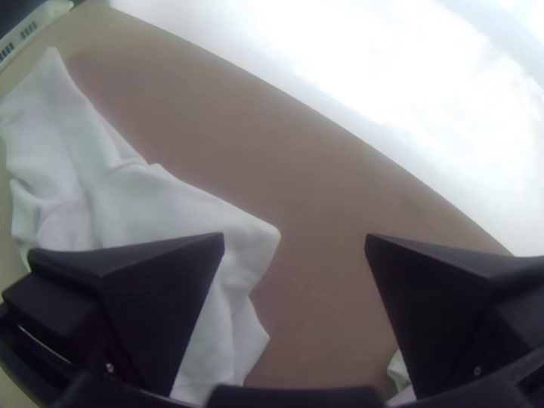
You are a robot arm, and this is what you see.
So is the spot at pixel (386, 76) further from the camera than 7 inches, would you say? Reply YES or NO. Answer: YES
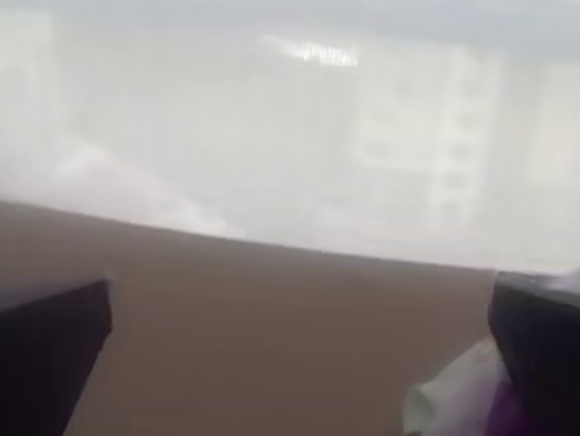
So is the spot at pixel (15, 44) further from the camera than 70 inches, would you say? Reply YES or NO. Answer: NO
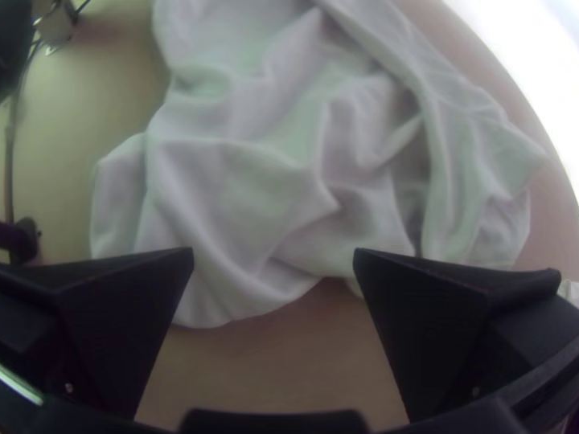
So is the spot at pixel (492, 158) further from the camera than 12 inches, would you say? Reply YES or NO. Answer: NO
